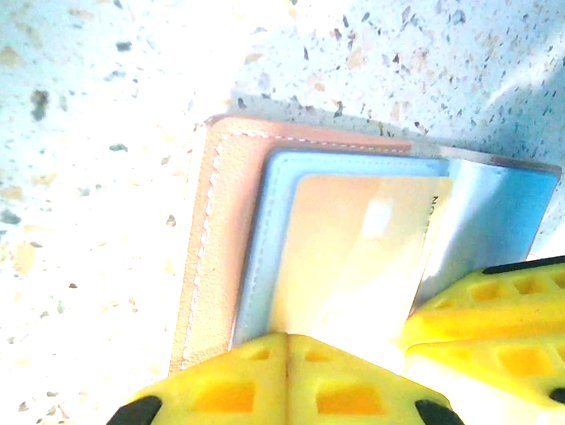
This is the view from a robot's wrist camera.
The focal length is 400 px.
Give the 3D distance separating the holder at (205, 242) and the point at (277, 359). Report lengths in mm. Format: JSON {"estimate_mm": 27}
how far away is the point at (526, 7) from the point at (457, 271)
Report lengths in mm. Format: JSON {"estimate_mm": 84}
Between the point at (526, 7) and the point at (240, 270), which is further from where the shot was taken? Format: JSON {"estimate": "point at (526, 7)"}
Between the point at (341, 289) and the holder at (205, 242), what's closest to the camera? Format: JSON {"estimate": "holder at (205, 242)"}
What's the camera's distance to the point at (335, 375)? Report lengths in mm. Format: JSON {"estimate_mm": 71}
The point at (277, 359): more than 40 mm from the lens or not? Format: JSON {"estimate": true}
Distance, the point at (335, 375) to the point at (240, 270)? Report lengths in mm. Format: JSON {"estimate_mm": 27}
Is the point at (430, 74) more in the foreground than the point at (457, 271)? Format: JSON {"estimate": true}
